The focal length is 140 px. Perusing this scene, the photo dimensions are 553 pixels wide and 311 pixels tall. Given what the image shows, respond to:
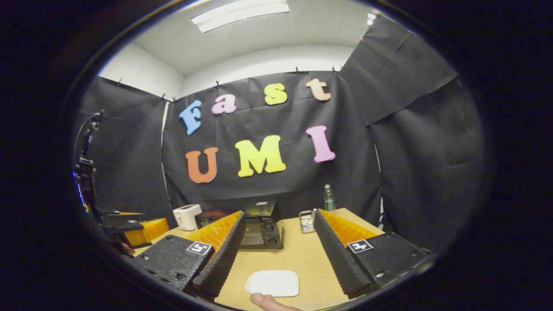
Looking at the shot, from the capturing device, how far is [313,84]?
3.589ft

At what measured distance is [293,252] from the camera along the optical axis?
15.96 inches

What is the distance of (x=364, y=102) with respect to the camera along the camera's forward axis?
34.89 inches

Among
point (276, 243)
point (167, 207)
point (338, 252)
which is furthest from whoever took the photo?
point (167, 207)

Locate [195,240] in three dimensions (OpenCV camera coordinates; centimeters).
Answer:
(-6.6, 7.5, 7.9)

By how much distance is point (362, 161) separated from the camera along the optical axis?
2.980ft

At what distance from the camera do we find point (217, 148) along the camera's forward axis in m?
1.045

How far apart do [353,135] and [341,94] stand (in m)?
0.456

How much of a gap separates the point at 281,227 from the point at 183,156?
42.61 inches

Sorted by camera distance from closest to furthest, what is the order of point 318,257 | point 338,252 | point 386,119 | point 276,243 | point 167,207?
1. point 338,252
2. point 318,257
3. point 276,243
4. point 386,119
5. point 167,207

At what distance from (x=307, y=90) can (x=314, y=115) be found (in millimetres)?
319

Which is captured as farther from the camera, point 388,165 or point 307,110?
point 307,110

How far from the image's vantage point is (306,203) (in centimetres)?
92.9

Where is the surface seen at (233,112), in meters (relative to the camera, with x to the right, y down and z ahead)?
(-0.373, -0.448, 1.089)

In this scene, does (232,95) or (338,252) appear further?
(232,95)

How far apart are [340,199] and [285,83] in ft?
4.014

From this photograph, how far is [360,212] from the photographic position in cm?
85.4

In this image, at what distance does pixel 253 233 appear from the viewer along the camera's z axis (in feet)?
1.468

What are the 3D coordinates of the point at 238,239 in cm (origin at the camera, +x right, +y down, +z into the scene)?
(-3.8, 9.0, 11.0)

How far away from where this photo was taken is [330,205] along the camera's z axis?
0.693 meters

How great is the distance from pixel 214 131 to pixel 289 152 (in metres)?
0.661

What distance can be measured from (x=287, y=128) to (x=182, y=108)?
111.9 cm

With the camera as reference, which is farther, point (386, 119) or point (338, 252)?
point (386, 119)
